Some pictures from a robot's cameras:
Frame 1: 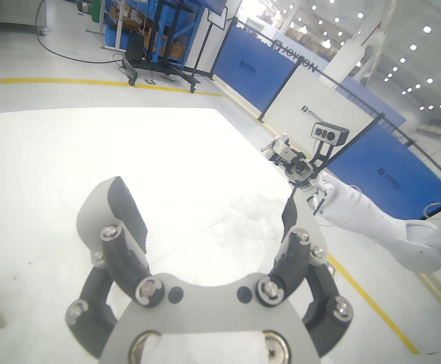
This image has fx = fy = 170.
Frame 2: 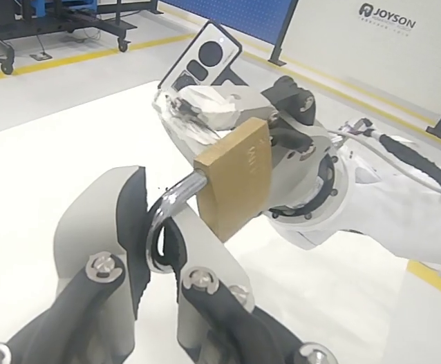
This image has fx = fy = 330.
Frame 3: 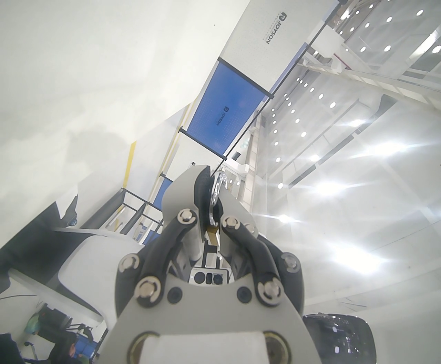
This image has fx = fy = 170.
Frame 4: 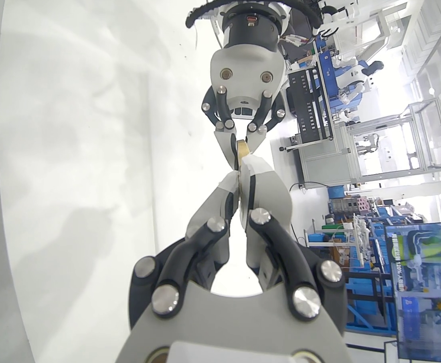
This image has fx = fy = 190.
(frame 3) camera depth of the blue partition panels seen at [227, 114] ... 299 cm
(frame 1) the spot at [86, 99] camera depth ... 140 cm
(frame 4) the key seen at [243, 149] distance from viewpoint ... 17 cm
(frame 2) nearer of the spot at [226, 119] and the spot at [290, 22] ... the spot at [226, 119]
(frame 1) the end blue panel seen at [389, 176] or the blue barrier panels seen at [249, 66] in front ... the end blue panel
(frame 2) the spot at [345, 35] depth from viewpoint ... 278 cm
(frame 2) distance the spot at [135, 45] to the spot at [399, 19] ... 195 cm
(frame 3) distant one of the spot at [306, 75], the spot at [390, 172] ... the spot at [306, 75]
